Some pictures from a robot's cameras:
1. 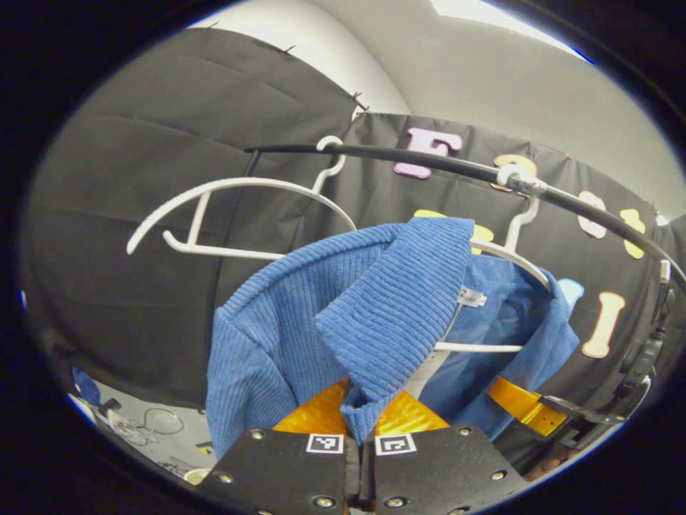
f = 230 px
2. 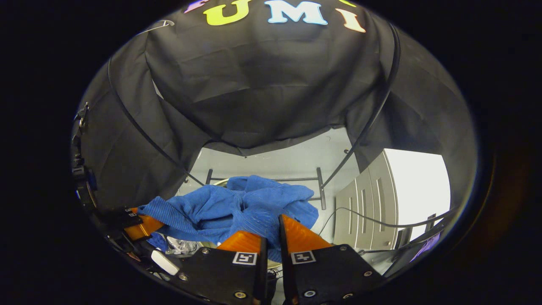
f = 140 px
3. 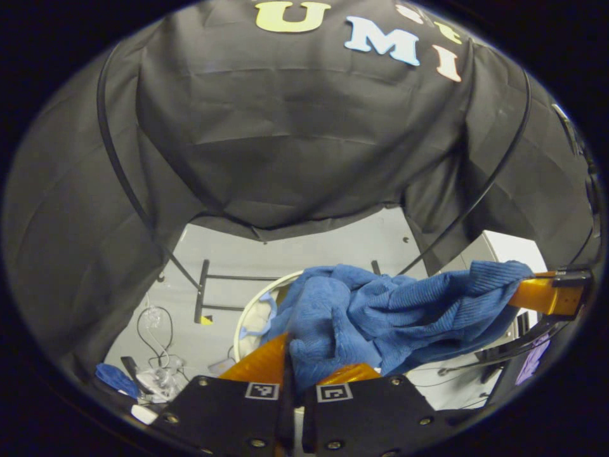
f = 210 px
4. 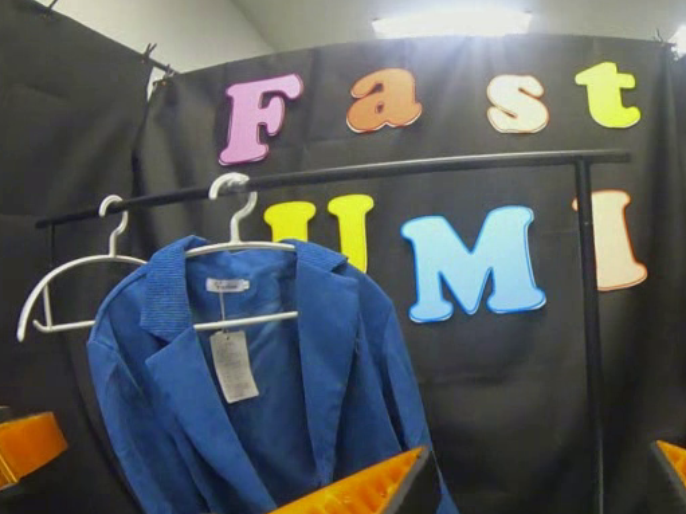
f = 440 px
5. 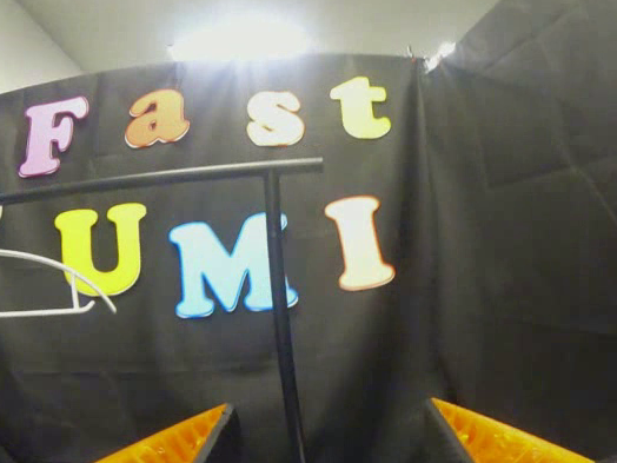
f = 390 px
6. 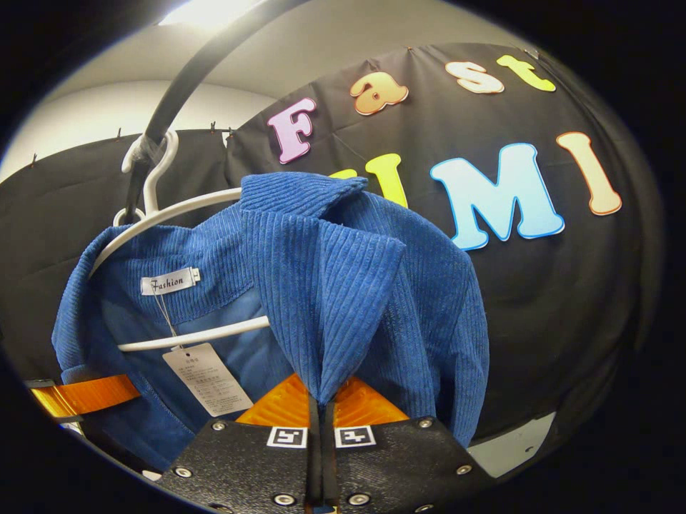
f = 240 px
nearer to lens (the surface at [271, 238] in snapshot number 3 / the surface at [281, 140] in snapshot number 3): the surface at [281, 140] in snapshot number 3
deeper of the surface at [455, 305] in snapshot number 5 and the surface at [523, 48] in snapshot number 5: the surface at [455, 305] in snapshot number 5
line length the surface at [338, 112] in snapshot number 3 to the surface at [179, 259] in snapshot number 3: 103.3 cm
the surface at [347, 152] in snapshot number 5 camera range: 121.1 cm
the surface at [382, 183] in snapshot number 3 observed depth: 103.5 cm
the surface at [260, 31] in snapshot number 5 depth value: 297.2 cm
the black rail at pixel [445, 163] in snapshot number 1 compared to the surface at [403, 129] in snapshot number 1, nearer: the black rail at pixel [445, 163] in snapshot number 1
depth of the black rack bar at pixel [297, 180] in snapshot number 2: 93.4 cm
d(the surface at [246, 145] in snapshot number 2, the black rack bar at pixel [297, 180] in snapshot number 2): 50.3 cm
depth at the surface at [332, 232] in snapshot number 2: 68.5 cm
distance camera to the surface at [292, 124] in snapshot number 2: 102.9 cm
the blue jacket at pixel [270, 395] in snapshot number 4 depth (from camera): 53.4 cm
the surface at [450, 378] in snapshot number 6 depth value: 13.7 cm
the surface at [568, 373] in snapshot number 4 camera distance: 97.1 cm
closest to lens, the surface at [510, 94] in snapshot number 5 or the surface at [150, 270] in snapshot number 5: the surface at [510, 94] in snapshot number 5
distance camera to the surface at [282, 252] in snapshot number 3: 96.7 cm
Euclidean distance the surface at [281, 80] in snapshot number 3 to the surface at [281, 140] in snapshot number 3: 29.6 cm
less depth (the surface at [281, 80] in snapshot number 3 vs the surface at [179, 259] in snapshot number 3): the surface at [281, 80] in snapshot number 3
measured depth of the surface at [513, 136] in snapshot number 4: 114.0 cm
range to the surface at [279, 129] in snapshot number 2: 104.9 cm
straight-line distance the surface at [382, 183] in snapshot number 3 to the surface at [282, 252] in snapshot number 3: 68.2 cm
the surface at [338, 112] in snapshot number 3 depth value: 69.2 cm
